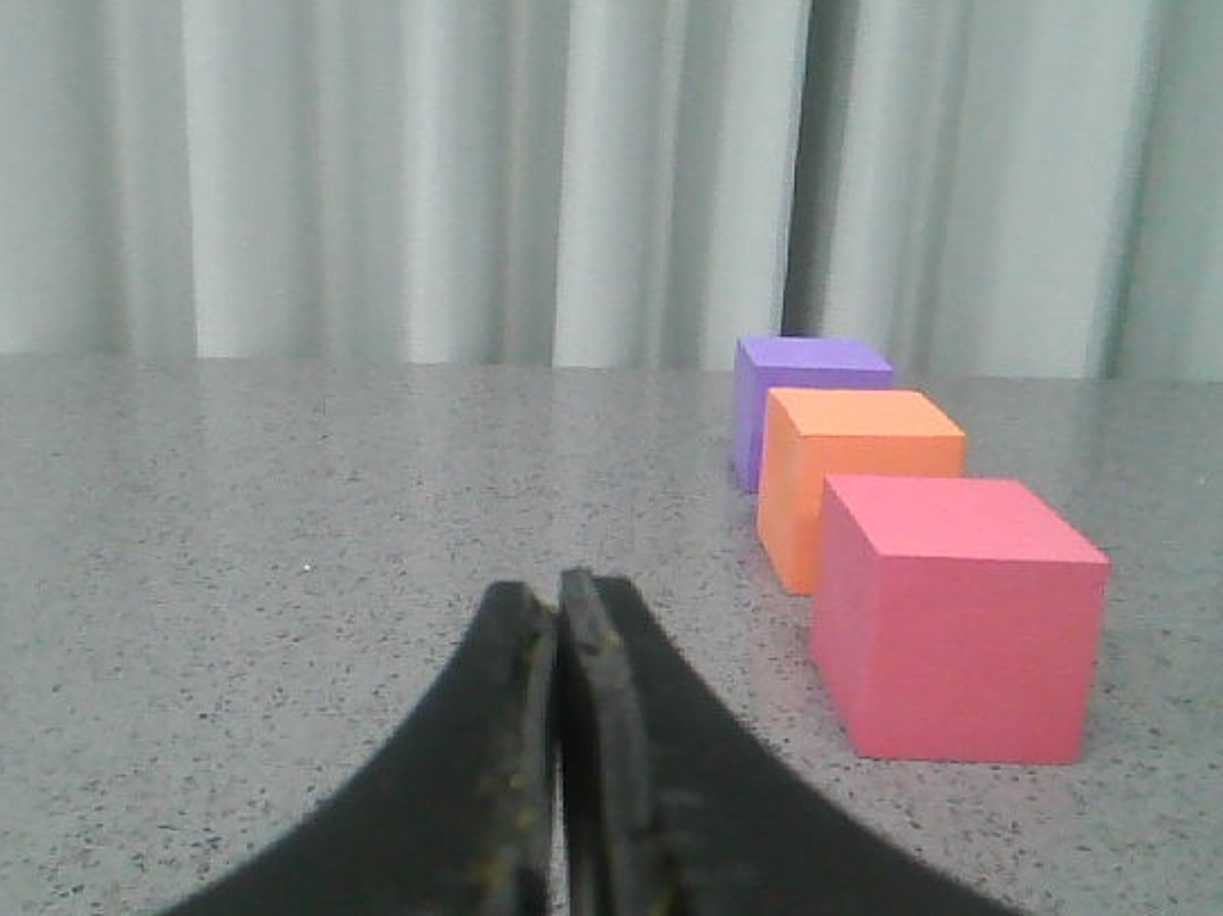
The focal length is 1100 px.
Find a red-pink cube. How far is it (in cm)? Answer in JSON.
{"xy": [959, 607], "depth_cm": 29.0}
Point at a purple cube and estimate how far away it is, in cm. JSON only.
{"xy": [768, 360], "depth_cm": 49.6}
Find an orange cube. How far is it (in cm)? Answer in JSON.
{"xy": [824, 429], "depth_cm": 38.7}
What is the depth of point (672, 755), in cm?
8.1
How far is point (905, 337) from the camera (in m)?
0.750
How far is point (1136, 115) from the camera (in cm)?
68.3
